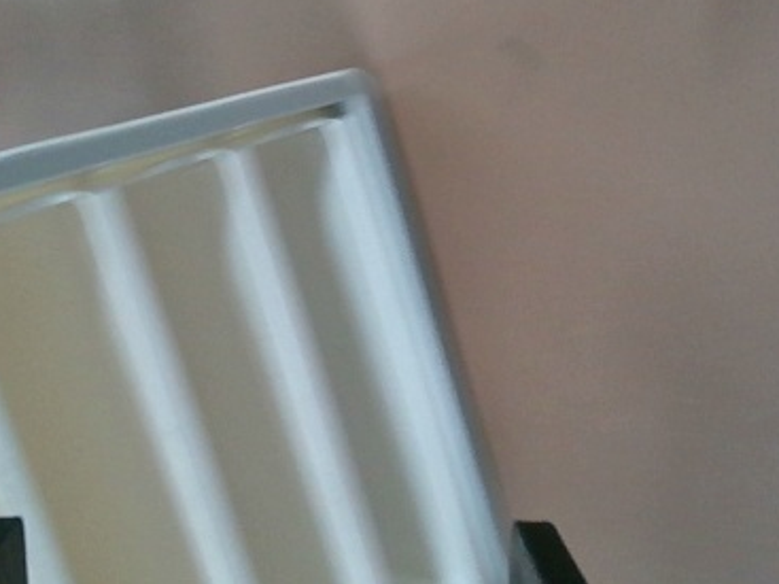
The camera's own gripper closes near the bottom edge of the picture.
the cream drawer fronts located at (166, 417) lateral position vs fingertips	4.7 cm to the left
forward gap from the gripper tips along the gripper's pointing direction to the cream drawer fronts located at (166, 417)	13.8 cm
